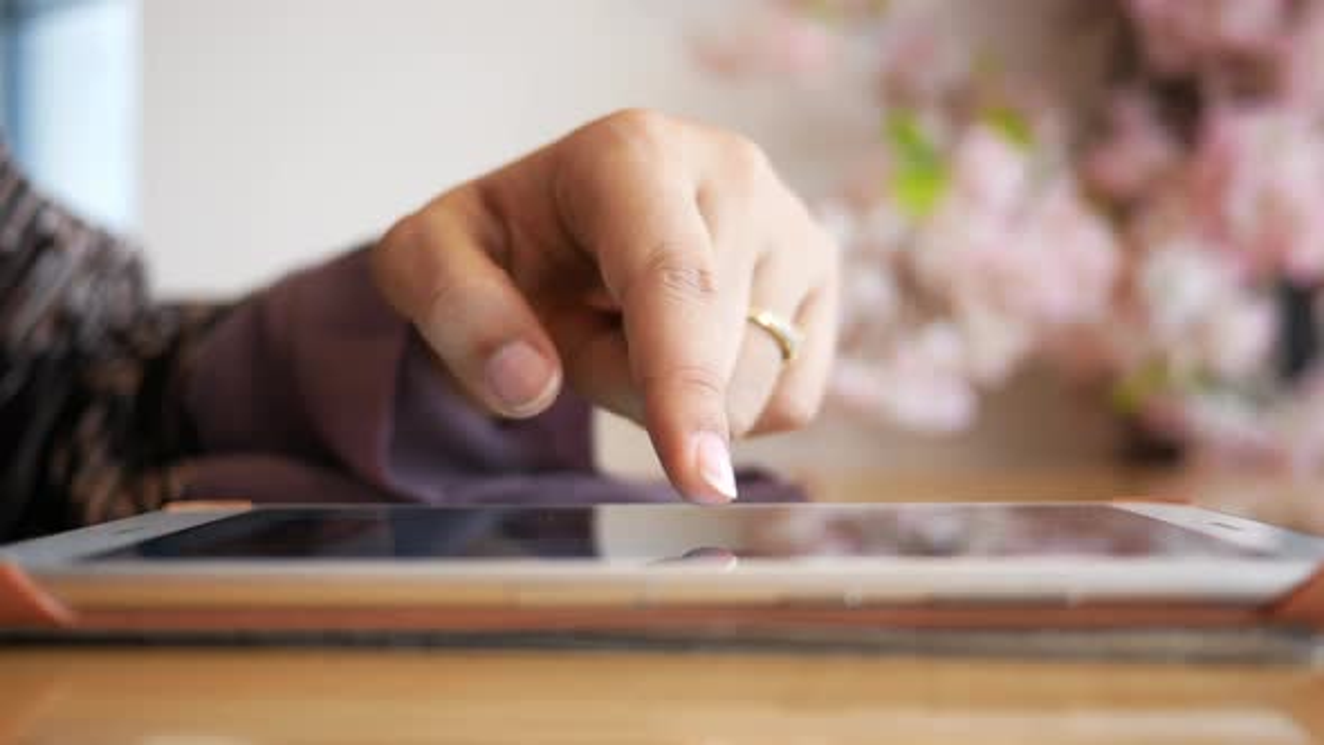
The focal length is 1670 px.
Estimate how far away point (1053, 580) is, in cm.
24.1
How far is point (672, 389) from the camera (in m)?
0.299
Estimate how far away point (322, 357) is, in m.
0.414
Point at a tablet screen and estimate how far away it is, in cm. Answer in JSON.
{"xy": [690, 532], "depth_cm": 27.7}
